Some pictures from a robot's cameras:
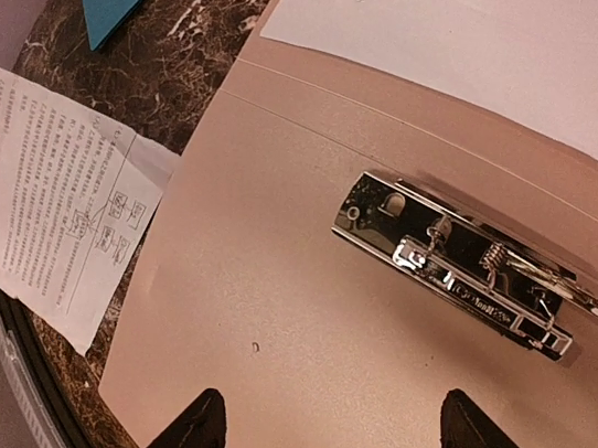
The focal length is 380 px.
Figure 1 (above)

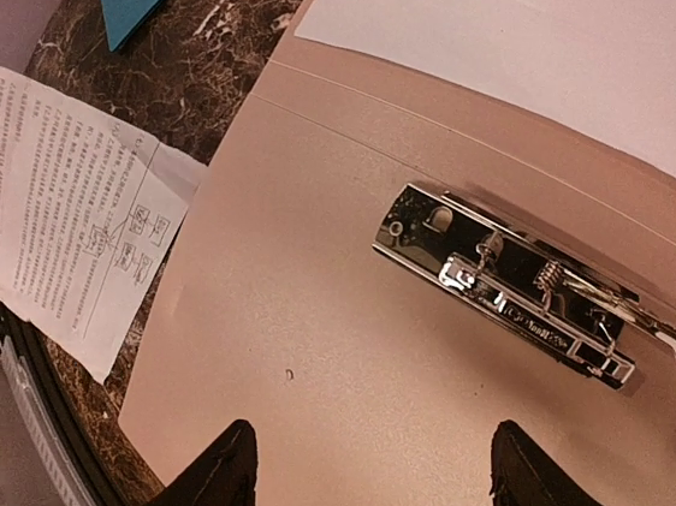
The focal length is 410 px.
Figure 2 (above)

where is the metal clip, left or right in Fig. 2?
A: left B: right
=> B
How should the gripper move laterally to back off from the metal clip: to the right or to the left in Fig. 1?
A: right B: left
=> B
